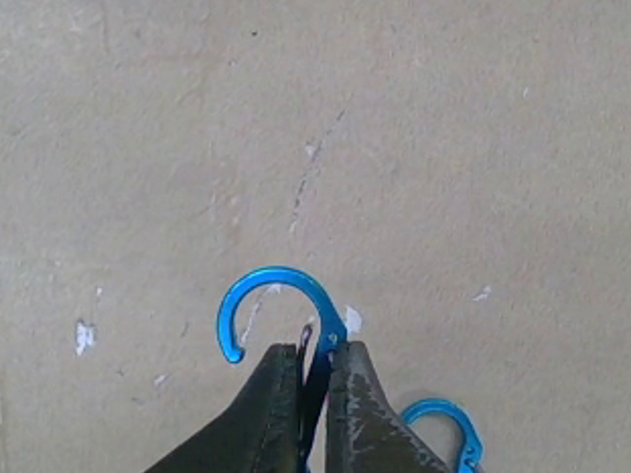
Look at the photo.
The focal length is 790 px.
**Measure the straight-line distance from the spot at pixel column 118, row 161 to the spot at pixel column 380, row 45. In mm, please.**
79 millimetres.

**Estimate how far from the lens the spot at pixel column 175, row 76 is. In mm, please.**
219 millimetres.

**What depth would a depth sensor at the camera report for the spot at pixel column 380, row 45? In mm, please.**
222 millimetres.

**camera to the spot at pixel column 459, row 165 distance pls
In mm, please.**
220 millimetres.

